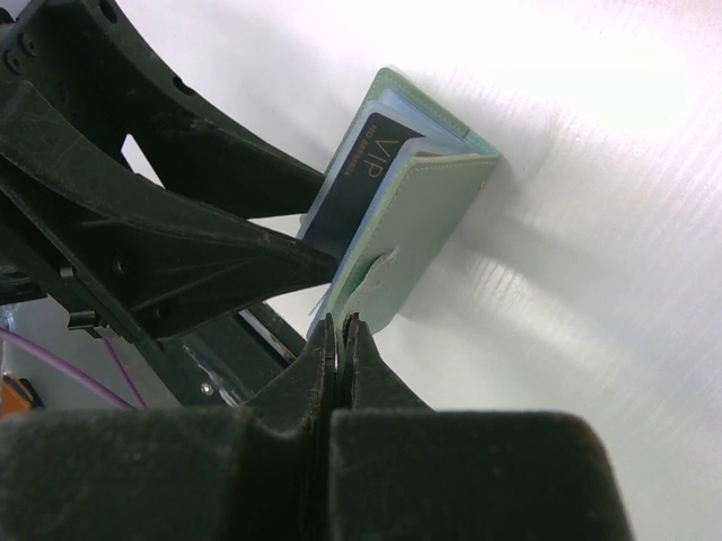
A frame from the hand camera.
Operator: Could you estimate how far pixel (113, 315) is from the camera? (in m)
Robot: Around 0.158 metres
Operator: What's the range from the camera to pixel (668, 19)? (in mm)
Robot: Around 158 millimetres
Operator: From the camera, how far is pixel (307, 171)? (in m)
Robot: Around 0.195 metres
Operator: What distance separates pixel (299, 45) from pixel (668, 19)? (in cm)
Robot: Around 18.6 centimetres
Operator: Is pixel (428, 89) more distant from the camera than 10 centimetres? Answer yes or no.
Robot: Yes
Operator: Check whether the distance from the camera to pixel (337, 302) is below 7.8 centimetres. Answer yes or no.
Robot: No
